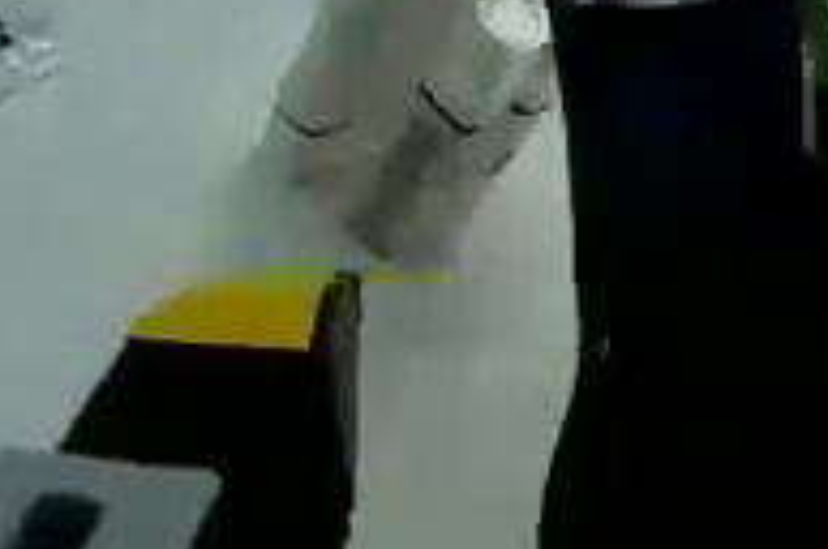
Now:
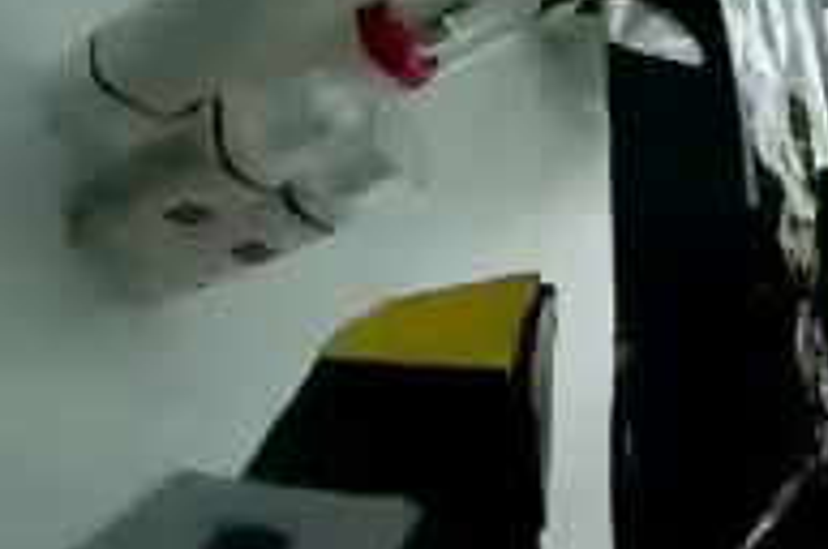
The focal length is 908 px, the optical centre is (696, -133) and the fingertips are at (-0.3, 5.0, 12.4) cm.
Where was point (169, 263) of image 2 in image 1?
[451, 219]
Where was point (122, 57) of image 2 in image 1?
[319, 103]
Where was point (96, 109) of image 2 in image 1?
[327, 150]
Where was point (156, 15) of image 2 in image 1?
[322, 54]
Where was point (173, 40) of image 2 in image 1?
[351, 62]
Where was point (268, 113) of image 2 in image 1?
[477, 72]
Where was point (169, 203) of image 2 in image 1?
[430, 182]
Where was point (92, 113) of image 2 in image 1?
[327, 155]
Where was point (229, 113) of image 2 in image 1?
[446, 92]
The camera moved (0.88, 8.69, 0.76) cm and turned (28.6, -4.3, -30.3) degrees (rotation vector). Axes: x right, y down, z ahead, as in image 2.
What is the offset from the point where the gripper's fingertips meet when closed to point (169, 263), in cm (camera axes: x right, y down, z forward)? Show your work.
Same point in image 1: (451, 219)
Lens distortion: too large to triangulate
Depth ≈ 25.6 cm
Right of the camera ≈ -18.4 cm
Down from the camera ≈ 13.9 cm
From the fingertips = (right, down, depth) - fingertips = (-18.4, 13.9, 25.6) - (-0.3, 5.0, 12.4) = (-18.1, 8.9, 13.2) cm
Between the fingers? no
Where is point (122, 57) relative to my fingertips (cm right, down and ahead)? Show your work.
Same point in image 1: (319, 103)
Lens distortion: too large to triangulate
Depth ≈ 25.9 cm
Right of the camera ≈ -19.5 cm
Down from the camera ≈ 6.5 cm
From the fingertips = (right, down, depth) - fingertips = (-19.5, 6.5, 25.9) - (-0.3, 5.0, 12.4) = (-19.2, 1.5, 13.5) cm
Between the fingers? no
